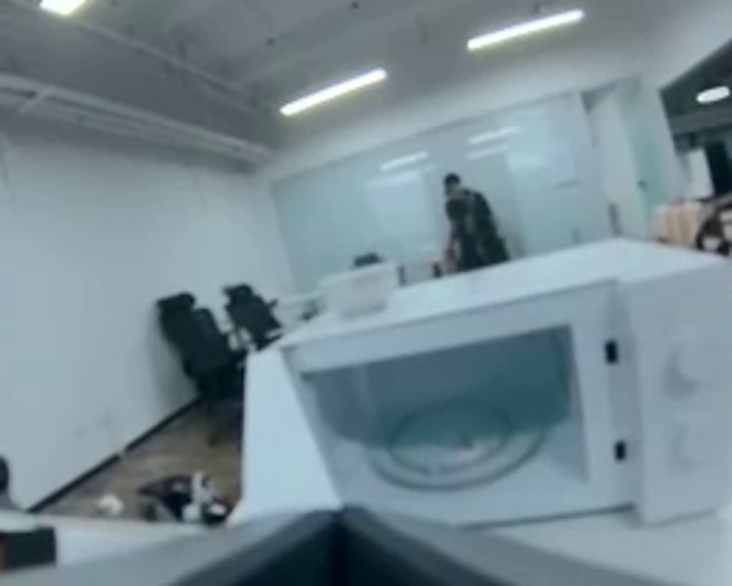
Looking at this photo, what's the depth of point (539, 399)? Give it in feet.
1.9 ft

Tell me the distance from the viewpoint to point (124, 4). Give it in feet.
9.9 ft

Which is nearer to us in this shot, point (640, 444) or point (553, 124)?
Point (640, 444)

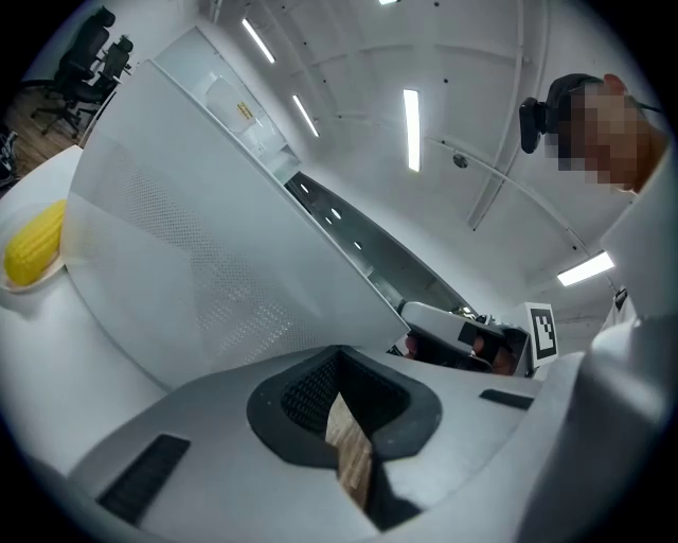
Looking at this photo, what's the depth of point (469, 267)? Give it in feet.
8.4 ft

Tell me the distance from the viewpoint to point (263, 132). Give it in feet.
11.7 ft

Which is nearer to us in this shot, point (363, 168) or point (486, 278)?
Point (486, 278)

